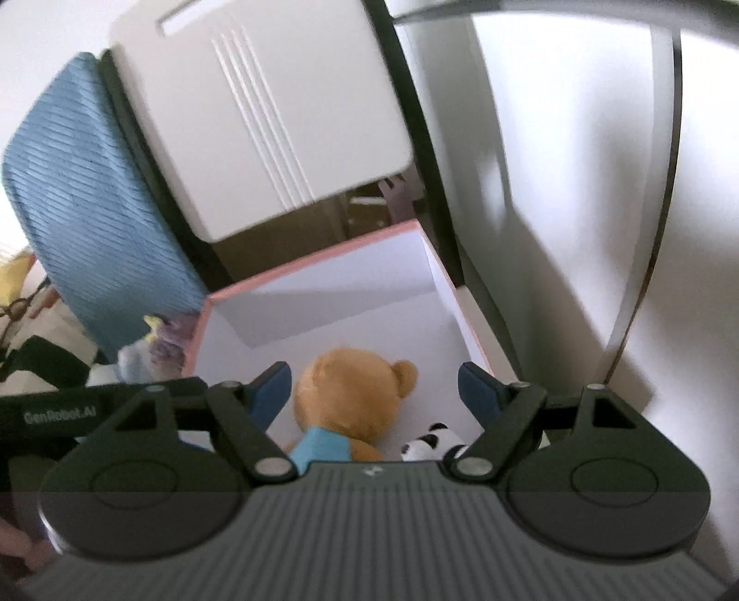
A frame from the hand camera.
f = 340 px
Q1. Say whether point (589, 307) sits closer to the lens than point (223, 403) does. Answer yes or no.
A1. No.

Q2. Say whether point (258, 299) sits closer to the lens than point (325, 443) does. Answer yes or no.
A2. No.

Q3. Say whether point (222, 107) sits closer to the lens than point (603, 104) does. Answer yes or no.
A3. No.

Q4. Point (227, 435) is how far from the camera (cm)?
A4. About 6.5 centimetres.

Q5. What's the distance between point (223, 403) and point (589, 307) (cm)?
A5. About 35.2 centimetres.

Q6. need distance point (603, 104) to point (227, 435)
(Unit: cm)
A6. About 30.1 centimetres.

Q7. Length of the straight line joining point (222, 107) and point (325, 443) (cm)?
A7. About 39.9 centimetres.

